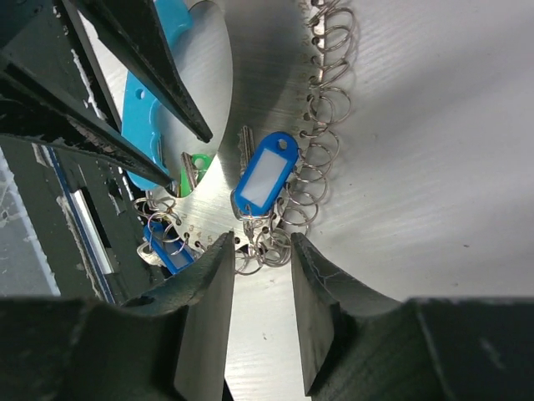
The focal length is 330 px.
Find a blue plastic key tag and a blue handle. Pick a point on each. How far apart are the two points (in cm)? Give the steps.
Blue plastic key tag: at (271, 164), depth ≈ 17.7 cm
Blue handle: at (142, 104), depth ≈ 19.9 cm
Gap across the image ≈ 8.9 cm
Depth gap = 19.9 − 17.7 = 2.2 cm
Distance = √(gap across the image² + depth gap²) = √(8.9² + 2.2²) = 9.2 cm
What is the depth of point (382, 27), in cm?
15.6
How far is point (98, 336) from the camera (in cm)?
3.3
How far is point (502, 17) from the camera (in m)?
0.139
